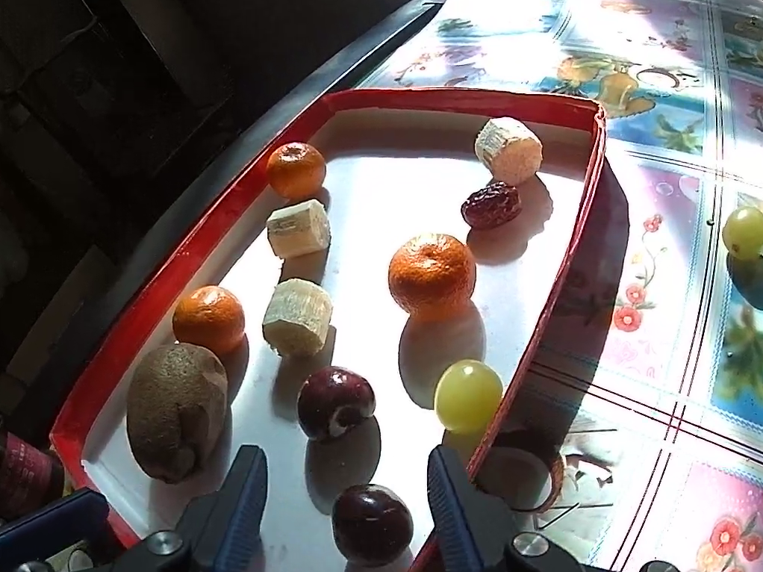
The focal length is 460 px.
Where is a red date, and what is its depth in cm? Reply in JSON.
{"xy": [492, 206], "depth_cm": 19.6}
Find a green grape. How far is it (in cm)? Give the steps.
Position in the image: (467, 398)
Edges: (447, 429), (486, 365)
Size in the image = √((486 - 447)² + (429 - 365)²) = 75 px
Actual size ≈ 2.6 cm
Distance = focal length · actual size / size in the image = 460 · 2.6 / 75 = 15.9 cm
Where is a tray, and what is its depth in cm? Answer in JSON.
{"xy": [401, 159], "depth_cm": 26.7}
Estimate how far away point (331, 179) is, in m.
0.28
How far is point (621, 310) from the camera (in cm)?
16.3
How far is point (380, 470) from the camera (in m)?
0.17
